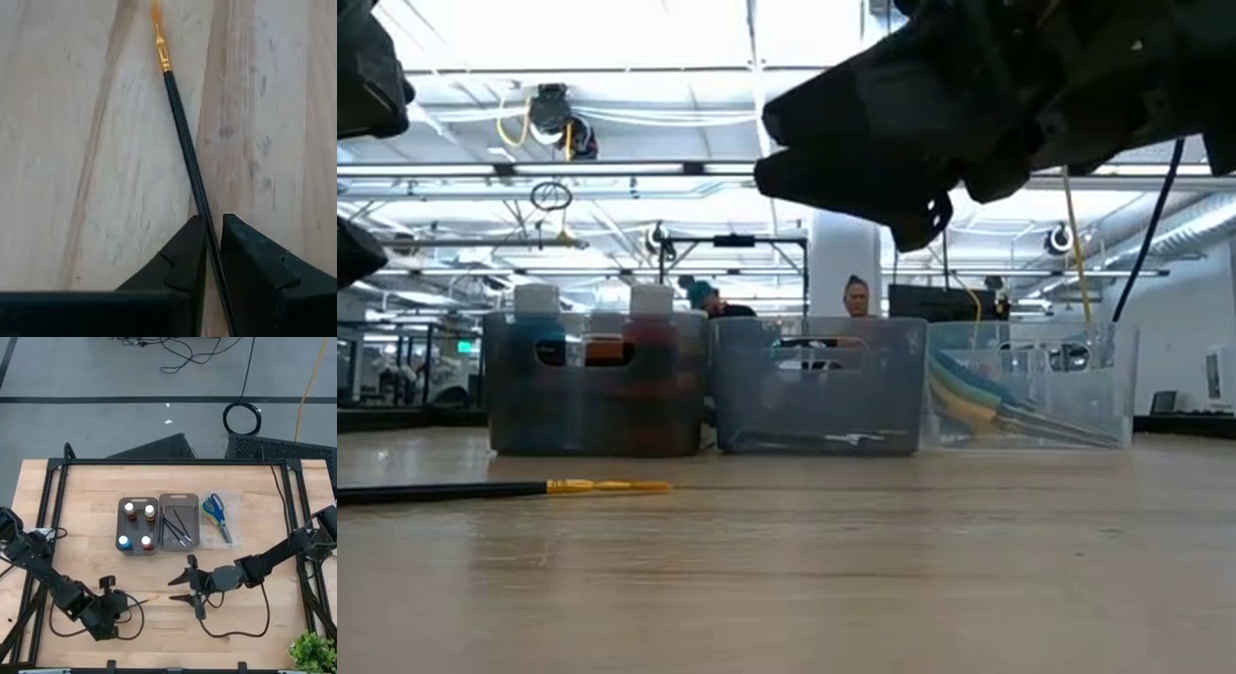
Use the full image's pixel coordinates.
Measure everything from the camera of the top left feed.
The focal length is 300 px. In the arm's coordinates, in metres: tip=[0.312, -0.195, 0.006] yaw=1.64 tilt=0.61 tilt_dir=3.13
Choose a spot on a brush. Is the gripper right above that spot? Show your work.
Brush: pixel (186, 149)
Where the gripper would land: (208, 227)
Offset right in the picture: about -0.009 m
Offset up in the picture: about 0.032 m
Picture right, in the arm's axes = (cos(yaw), sin(yaw)) = (cos(1.64), sin(1.64)) = (-0.069, 0.998)
Picture up, in the arm's axes = (-sin(yaw), cos(yaw)) = (-0.998, -0.069)
Move = offset right * picture right + offset up * picture up = -0.009 * (-0.069, 0.998) + 0.032 * (-0.998, -0.069) = (-0.031, -0.011) m
Target = tip + move = (0.312, -0.195) + (-0.031, -0.011) = (0.281, -0.206) m
Distance to move = sqrt((-0.031)^2 + (-0.011)^2) = 0.033 m
Lined up (within 0.02 m)? 0.033 >= 0.02, so no
